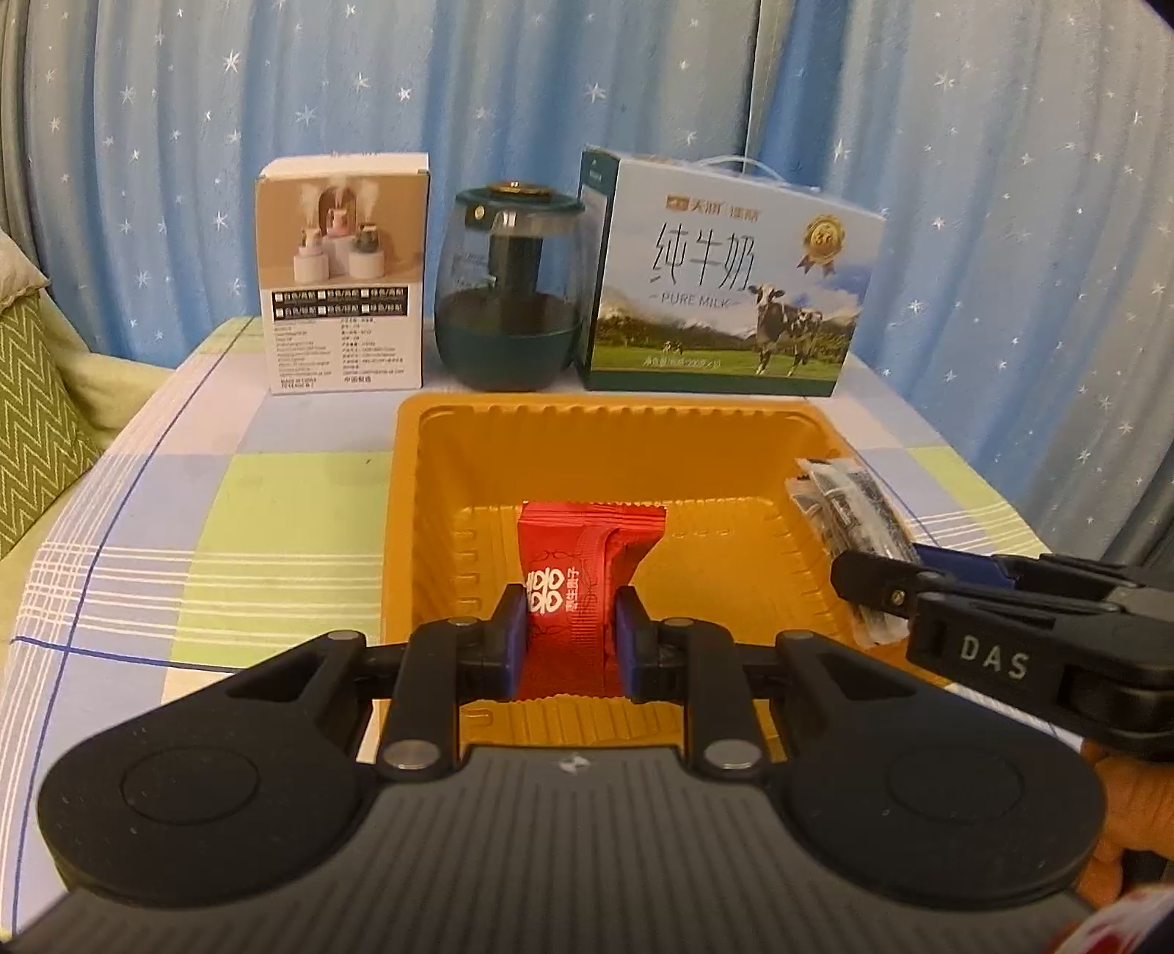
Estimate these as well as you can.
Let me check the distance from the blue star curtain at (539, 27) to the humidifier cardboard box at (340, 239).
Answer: Estimated: 427 mm.
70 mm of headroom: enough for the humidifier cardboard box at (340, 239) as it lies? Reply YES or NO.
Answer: NO
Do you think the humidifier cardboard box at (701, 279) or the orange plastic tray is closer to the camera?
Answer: The orange plastic tray is nearer the lens.
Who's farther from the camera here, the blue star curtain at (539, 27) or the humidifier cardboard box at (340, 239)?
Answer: That would be the blue star curtain.
